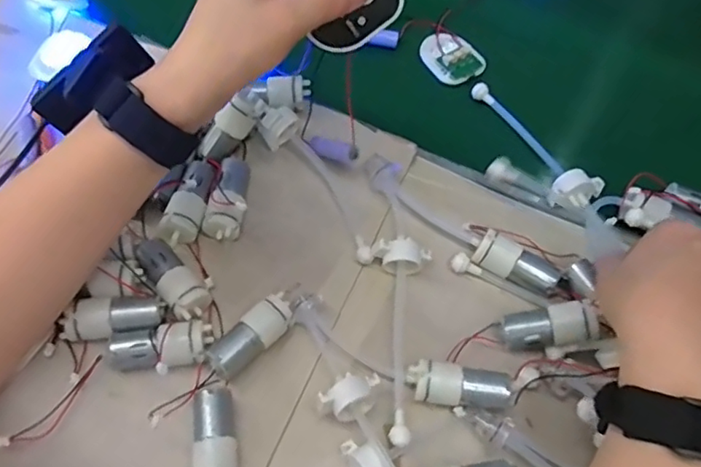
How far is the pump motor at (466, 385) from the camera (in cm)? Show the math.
Edge pixels: (406, 377), (514, 396)
True size: about 7.0 cm
Size in pixels = sqrt((514 - 406)^2 + (396 - 377)^2) = 110 px
Focal length: about 570 px
Distance = focal length * true size / size in pixels = 570 * 7.0 / 110 = 36.3 cm
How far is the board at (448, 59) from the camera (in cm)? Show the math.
Edge pixels: (428, 35), (472, 79)
True size: about 5.6 cm
Size in pixels = sqrt((472 - 428)^2 + (79 - 35)^2) = 62 px
Distance = focal length * true size / size in pixels = 570 * 5.6 / 62 = 51.5 cm
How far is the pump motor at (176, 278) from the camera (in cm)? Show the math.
Edge pixels: (138, 241), (203, 312)
True size: about 6.5 cm
Size in pixels = sqrt((203 - 138)^2 + (312 - 241)^2) = 96 px
Distance = focal length * true size / size in pixels = 570 * 6.5 / 96 = 38.6 cm
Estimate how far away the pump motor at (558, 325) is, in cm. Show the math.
Edge pixels: (499, 334), (600, 319)
True size: about 6.8 cm
Size in pixels = sqrt((600 - 499)^2 + (334 - 319)^2) = 102 px
Distance = focal length * true size / size in pixels = 570 * 6.8 / 102 = 38.0 cm
